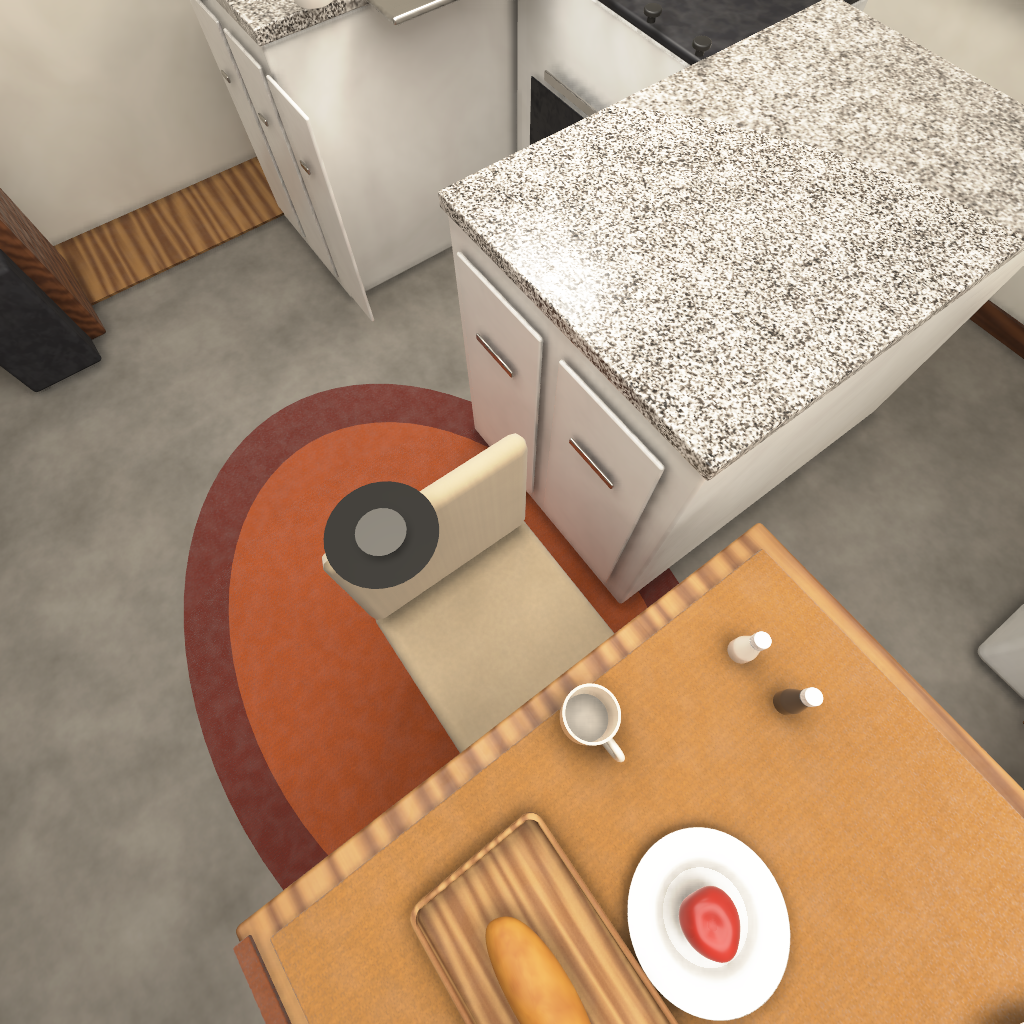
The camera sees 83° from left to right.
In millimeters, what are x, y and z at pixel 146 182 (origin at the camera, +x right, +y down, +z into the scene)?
(-1550, -1397, 2425)

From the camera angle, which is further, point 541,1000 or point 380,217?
point 380,217

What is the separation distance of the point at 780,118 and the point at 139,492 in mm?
2149

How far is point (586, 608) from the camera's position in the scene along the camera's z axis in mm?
1287

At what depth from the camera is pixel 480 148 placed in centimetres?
211.1

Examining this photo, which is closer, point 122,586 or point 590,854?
point 590,854

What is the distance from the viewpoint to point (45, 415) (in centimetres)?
207.9

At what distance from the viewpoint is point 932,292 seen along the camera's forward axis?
107.4 centimetres

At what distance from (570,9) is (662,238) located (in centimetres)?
100.3

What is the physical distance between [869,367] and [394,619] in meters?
1.13

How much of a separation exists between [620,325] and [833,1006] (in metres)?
1.06

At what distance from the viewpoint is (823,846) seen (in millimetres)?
831

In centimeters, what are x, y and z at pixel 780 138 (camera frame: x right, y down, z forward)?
(58.7, -81.7, 125.0)

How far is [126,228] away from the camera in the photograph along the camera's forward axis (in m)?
2.43

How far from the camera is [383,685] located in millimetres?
1691

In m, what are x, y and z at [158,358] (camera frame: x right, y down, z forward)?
(-1.346, -0.585, 2.178)

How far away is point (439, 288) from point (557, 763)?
1958 millimetres

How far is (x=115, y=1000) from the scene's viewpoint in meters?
1.40

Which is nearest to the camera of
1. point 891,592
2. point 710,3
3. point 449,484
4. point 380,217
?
point 449,484

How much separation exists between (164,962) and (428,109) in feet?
8.39

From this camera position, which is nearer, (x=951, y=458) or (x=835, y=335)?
(x=835, y=335)

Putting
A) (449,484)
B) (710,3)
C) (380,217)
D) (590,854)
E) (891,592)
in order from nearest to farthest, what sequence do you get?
(590,854), (449,484), (710,3), (891,592), (380,217)

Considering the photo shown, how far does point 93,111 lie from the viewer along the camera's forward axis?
84.50 inches
